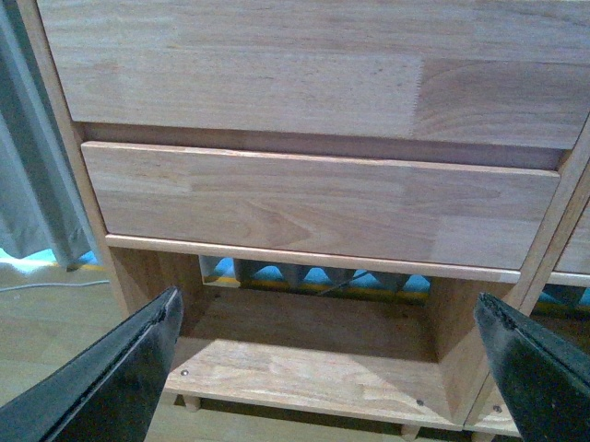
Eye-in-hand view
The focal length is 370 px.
Which one's nearer, the spot at pixel 571,363 or the wooden floor at 55,322? -> the spot at pixel 571,363
So which is further, the spot at pixel 525,286 or the bottom board at 304,369? -> the bottom board at 304,369
How far is the spot at pixel 324,65 from me, looking through this camera in inches? Roughly is fine. -> 14in
By how much does the camera's distance to the spot at pixel 281,378 exceed its distance to the spot at pixel 527,246 in inches? Roughly is fine. -> 11in
Quick one: depth of the spot at pixel 98,356 in inches? Roughly is fine. -> 3in
What is the distance between the camera and the spot at pixel 208,67 in inches? Roughly is fine. -> 15in
In the actual world, the bottom board at 304,369 is how far from the wooden floor at 55,322 in inches? Roughly is fine. -> 28in
